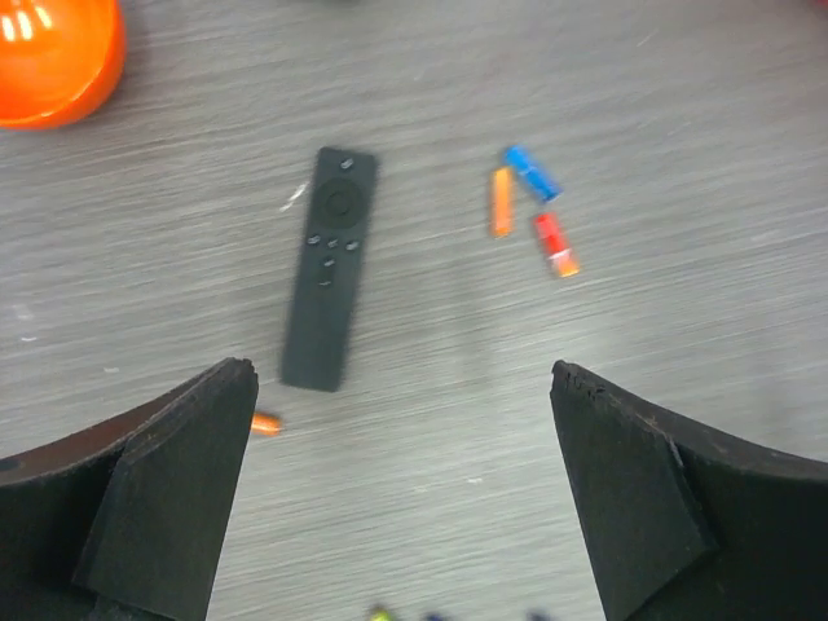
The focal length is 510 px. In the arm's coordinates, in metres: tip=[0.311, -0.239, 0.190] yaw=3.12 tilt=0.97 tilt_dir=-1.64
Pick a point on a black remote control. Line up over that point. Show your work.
Black remote control: at (315, 355)
Going straight down, the gripper lands at: (387, 365)
Error right in the image ≈ -0.044 m
Error up in the image ≈ 0.007 m
Image right, in the arm's axes = (cos(yaw), sin(yaw)) = (cos(3.12), sin(3.12)) = (-1.000, 0.022)
Image up, in the arm's axes = (-sin(yaw), cos(yaw)) = (-0.022, -1.000)
Move = error right × image right + error up × image up = -0.044 × (-1.000, 0.022) + 0.007 × (-0.022, -1.000) = (0.044, -0.008) m
Goal = tip + move = (0.311, -0.239) + (0.044, -0.008) = (0.355, -0.247) m
Length of the move = √(0.044² + (-0.008)²) = 0.045 m
Lined up already (within 0.02 m)? 0.045 ≥ 0.02, so no
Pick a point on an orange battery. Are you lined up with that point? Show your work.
Orange battery: at (501, 180)
Going straight down, the gripper lands at: (387, 365)
Error right in the image ≈ 0.071 m
Error up in the image ≈ 0.116 m
Image right, in the arm's axes = (cos(yaw), sin(yaw)) = (cos(3.12), sin(3.12)) = (-1.000, 0.022)
Image up, in the arm's axes = (-sin(yaw), cos(yaw)) = (-0.022, -1.000)
Move = error right × image right + error up × image up = 0.071 × (-1.000, 0.022) + 0.116 × (-0.022, -1.000) = (-0.074, -0.114) m
Goal = tip + move = (0.311, -0.239) + (-0.074, -0.114) = (0.237, -0.353) m
Length of the move = √((-0.074)² + (-0.114)²) = 0.136 m
Lined up (within 0.02 m)? 0.136 ≥ 0.02, so no
